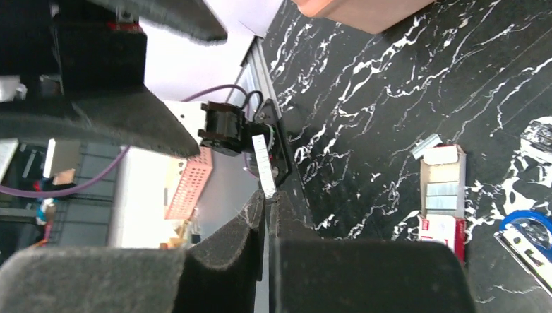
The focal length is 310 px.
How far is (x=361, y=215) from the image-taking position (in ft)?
1.234

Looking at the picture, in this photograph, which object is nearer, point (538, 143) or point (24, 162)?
point (538, 143)

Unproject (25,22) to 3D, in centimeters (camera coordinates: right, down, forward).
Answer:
(-12.7, -6.8, 15.8)

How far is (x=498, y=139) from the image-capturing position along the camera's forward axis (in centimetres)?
25.6

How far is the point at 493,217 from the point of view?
0.248m

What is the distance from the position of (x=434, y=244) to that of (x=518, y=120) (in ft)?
0.922

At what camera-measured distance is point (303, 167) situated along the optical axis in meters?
0.507

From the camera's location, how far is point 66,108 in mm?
177

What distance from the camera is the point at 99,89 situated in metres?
0.199

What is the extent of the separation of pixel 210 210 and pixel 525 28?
0.787 m

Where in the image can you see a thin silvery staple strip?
(260,160)

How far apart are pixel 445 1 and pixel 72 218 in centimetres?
292.7

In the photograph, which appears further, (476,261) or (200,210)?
(200,210)

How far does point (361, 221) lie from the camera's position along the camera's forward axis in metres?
0.375

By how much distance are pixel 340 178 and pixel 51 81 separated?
13.08 inches

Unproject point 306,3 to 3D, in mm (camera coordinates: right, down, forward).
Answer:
(33, -169, 338)

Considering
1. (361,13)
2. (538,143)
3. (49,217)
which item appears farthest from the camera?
(49,217)

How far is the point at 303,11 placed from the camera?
0.346 metres
